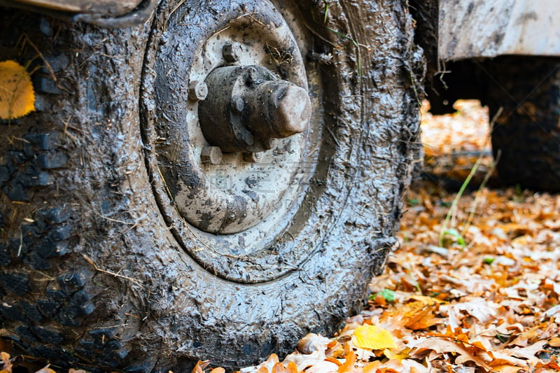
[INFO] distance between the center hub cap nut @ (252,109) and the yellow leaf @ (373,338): 337 mm.
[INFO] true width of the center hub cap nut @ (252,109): 105 mm.
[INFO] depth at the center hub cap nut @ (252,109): 1053 mm.
